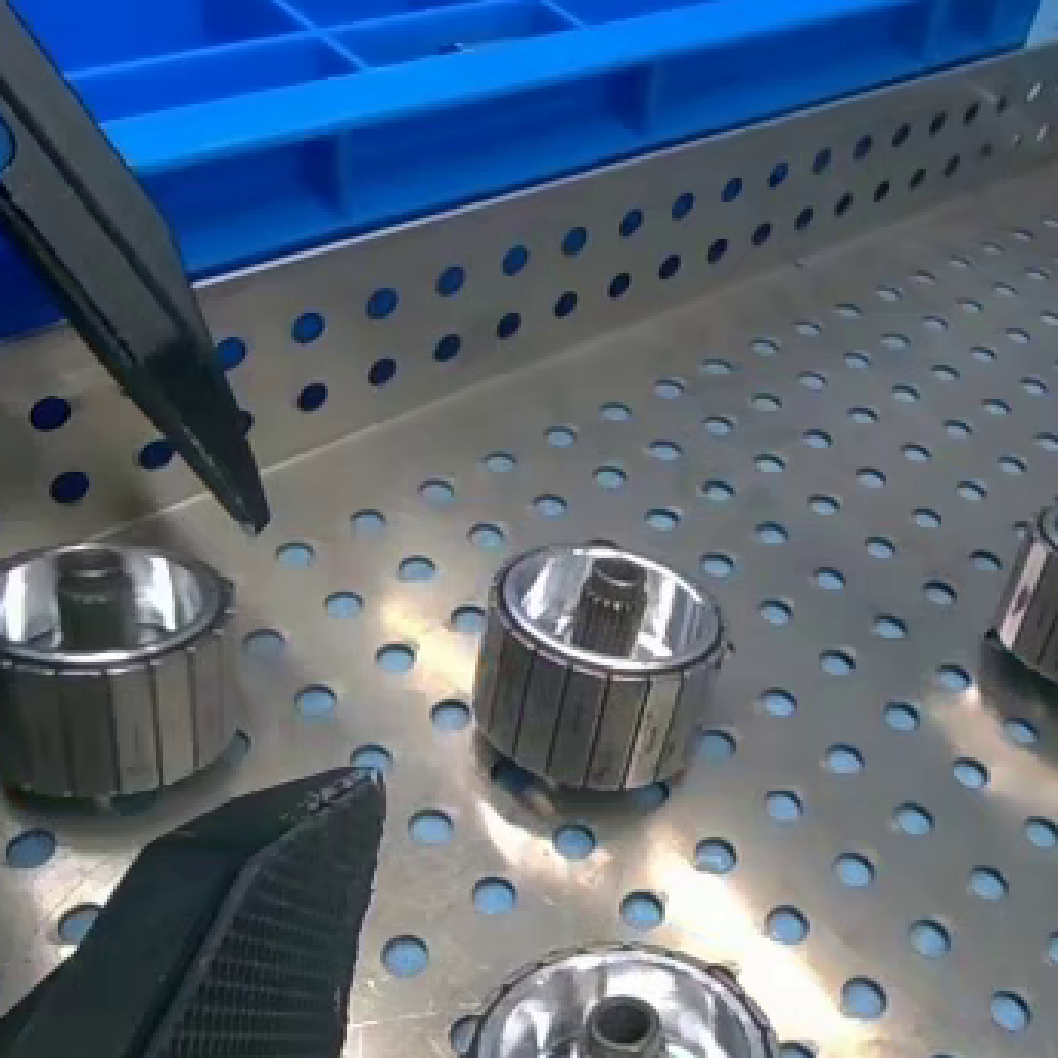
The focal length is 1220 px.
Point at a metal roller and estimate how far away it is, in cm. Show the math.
Location: (96, 651)
Edges: (93, 547), (93, 795)
Apparent size = 795 - 547 = 248 px
True size ≈ 3.6 cm
Depth = focal length * true size / apparent size = 1220 * 3.6 / 248 = 17.7 cm
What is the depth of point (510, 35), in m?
0.293
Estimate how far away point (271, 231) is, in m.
0.214
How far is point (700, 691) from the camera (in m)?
0.186
